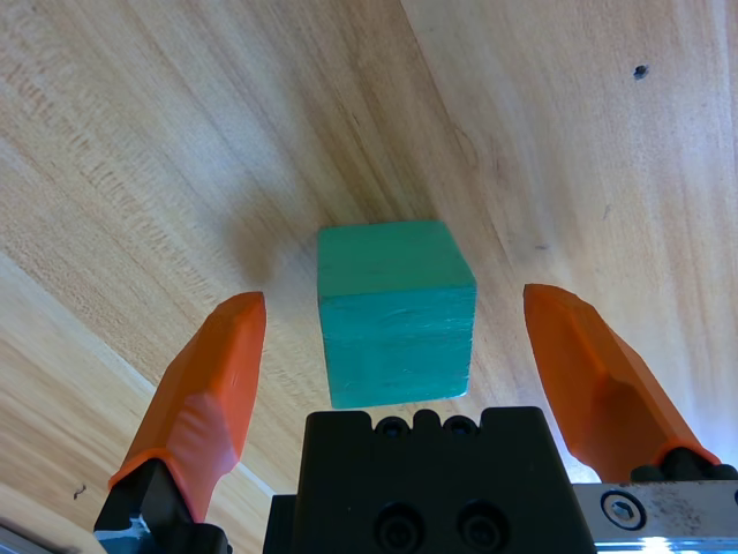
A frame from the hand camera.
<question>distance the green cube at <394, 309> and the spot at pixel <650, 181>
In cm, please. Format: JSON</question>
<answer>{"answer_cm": 10.0}</answer>
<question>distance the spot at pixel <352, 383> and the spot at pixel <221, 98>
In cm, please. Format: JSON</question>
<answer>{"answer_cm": 8.6}</answer>
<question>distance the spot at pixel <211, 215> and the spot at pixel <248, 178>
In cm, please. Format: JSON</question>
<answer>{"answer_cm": 1.7}</answer>
